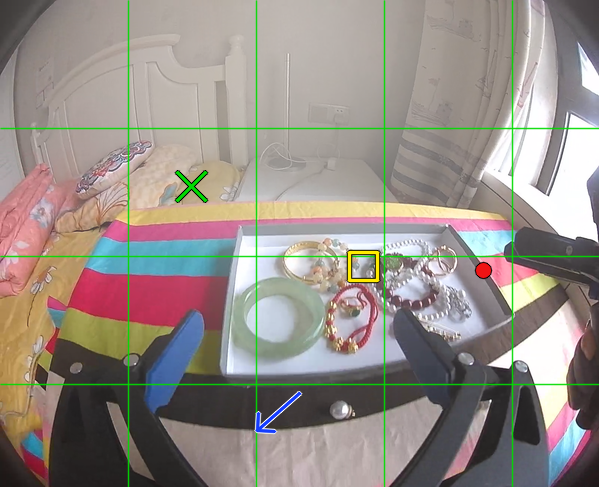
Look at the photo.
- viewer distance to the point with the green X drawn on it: 0.728 m
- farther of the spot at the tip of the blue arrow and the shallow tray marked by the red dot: the shallow tray marked by the red dot
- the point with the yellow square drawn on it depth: 0.250 m
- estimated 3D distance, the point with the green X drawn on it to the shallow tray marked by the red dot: 0.825 m
